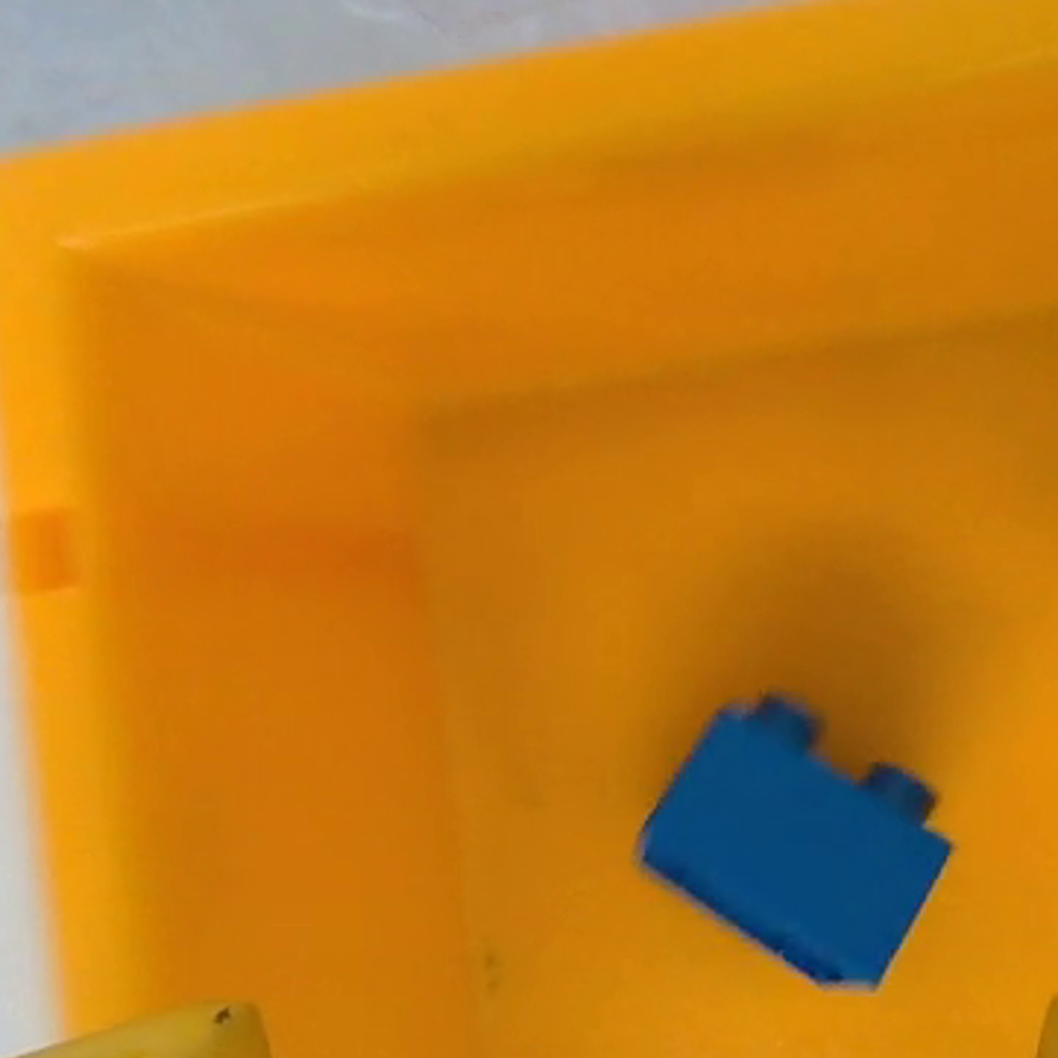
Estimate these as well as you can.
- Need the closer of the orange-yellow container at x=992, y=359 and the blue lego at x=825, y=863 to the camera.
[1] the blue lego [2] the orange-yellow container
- 1
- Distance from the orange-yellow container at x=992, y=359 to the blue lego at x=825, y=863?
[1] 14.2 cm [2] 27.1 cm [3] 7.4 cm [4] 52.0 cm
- 3
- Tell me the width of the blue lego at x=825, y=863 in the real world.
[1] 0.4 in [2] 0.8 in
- 2
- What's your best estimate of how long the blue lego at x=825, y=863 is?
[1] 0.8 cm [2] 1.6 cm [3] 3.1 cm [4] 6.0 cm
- 3
